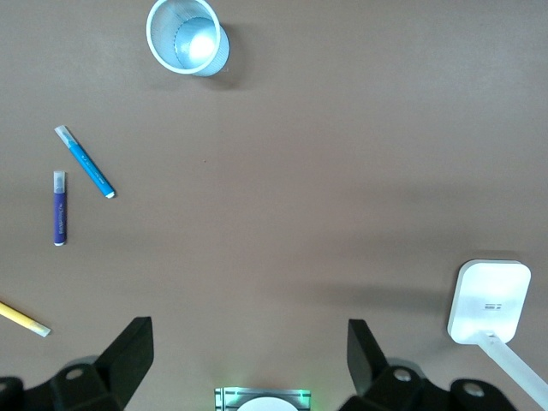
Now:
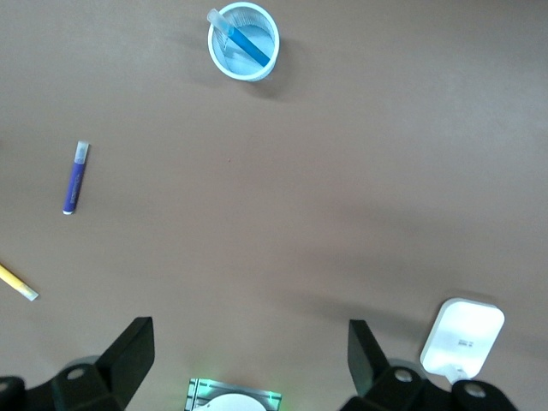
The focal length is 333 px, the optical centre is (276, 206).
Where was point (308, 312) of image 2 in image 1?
[319, 301]
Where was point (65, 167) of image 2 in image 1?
[47, 200]
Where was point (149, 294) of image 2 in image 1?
[156, 311]
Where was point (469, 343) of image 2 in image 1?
[497, 306]
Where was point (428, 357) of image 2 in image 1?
[455, 327]
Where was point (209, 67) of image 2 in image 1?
[164, 70]
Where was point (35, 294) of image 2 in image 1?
[47, 330]
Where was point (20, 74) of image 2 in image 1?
out of view
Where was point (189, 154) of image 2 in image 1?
[164, 163]
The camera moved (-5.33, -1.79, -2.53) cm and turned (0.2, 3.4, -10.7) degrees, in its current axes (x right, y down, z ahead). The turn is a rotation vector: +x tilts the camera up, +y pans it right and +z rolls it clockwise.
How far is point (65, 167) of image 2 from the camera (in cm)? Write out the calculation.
In image 1: (47, 200)
Lens distortion: small
With the camera's turn undone = (47, 200) rotated by (-0.2, -3.4, 10.7) degrees = (22, 155)
Shift in x = 22 - 65 = -43 px
Pixels from centre = 22 - 276 = -254 px
Depth = (focal length * move right - pixels from centre * move ahead) / shift = (333 * (-5.33) - (-254) * (-2.53)) / (-43) = (-1774.89 - 642.62) / (-43) = -2417.51 / (-43) = 56.2 cm
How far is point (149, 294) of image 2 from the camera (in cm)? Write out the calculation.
In image 1: (156, 311)
Lens distortion: small
With the camera's turn undone = (156, 311) rotated by (-0.2, -3.4, 10.7) degrees = (115, 288)
Shift in x = 115 - 149 = -34 px
Pixels from centre = 115 - 276 = -161 px
Depth = (focal length * move right - pixels from centre * move ahead) / shift = (333 * (-5.33) - (-161) * (-2.53)) / (-34) = (-1774.89 - 407.33) / (-34) = -2182.22 / (-34) = 64.2 cm
